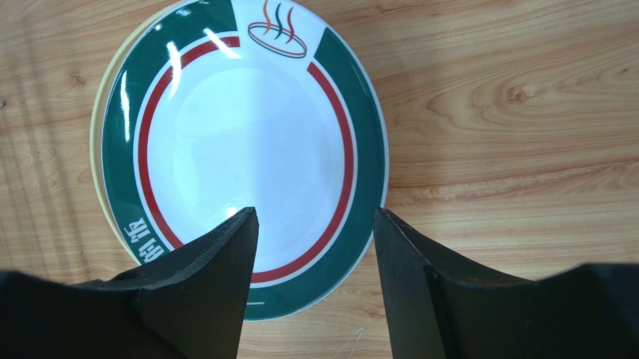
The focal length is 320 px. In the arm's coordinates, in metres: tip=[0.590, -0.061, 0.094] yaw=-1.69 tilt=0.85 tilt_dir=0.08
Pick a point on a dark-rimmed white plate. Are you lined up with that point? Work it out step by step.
Dark-rimmed white plate: pixel (247, 156)
Spot straight below the gripper: (331, 202)
Offset right in the image ≈ -0.058 m
Offset up in the image ≈ 0.028 m
Image right, in the arm's axes = (cos(yaw), sin(yaw)) = (cos(-1.69), sin(-1.69)) = (-0.119, -0.993)
Image up, in the arm's axes = (-sin(yaw), cos(yaw)) = (0.993, -0.119)
Move = offset right · image right + offset up · image up = -0.058 · (-0.119, -0.993) + 0.028 · (0.993, -0.119) = (0.035, 0.054) m
Target = tip + move = (0.590, -0.061) + (0.035, 0.054) = (0.625, -0.007) m
Distance to move = √(0.035² + 0.054²) = 0.064 m
Lined up (within 0.02 m)? 0.064 ≥ 0.02, so no
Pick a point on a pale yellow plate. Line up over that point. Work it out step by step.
Pale yellow plate: pixel (96, 134)
Spot straight below the gripper: (331, 202)
Offset right in the image ≈ -0.167 m
Offset up in the image ≈ 0.046 m
Image right, in the arm's axes = (cos(yaw), sin(yaw)) = (cos(-1.69), sin(-1.69)) = (-0.119, -0.993)
Image up, in the arm's axes = (-sin(yaw), cos(yaw)) = (0.993, -0.119)
Move = offset right · image right + offset up · image up = -0.167 · (-0.119, -0.993) + 0.046 · (0.993, -0.119) = (0.066, 0.160) m
Target = tip + move = (0.590, -0.061) + (0.066, 0.160) = (0.656, 0.099) m
Distance to move = √(0.066² + 0.160²) = 0.173 m
Already lined up (within 0.02 m)? 0.173 ≥ 0.02, so no
